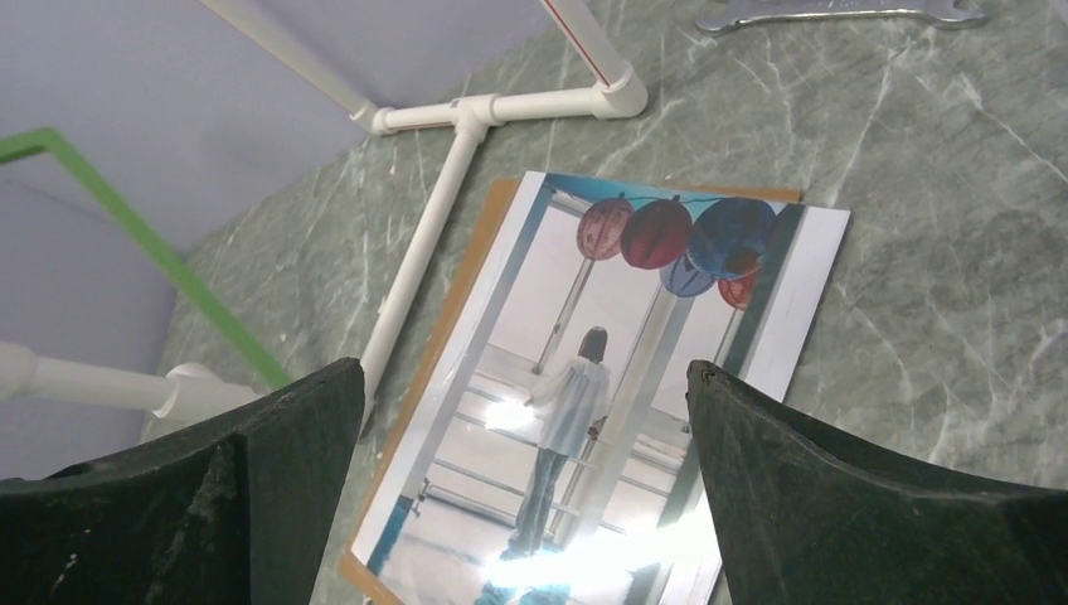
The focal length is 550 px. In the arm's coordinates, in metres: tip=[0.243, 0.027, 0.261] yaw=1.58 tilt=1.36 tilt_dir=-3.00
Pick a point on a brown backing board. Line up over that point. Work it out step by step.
Brown backing board: at (358, 574)
Where the gripper would land: (751, 478)
Offset right in the image ≈ -0.347 m
Offset up in the image ≈ -0.057 m
Image right, in the arm's axes = (cos(yaw), sin(yaw)) = (cos(1.58), sin(1.58)) = (-0.009, 1.000)
Image up, in the arm's axes = (-sin(yaw), cos(yaw)) = (-1.000, -0.009)
Move = offset right * image right + offset up * image up = -0.347 * (-0.009, 1.000) + (-0.057) * (-1.000, -0.009) = (0.060, -0.346) m
Target = tip + move = (0.243, 0.027) + (0.060, -0.346) = (0.303, -0.319) m
Length of the move = sqrt(0.060^2 + (-0.346)^2) = 0.351 m
Lined up before the move (within 0.02 m)? 0.351 >= 0.02, so no
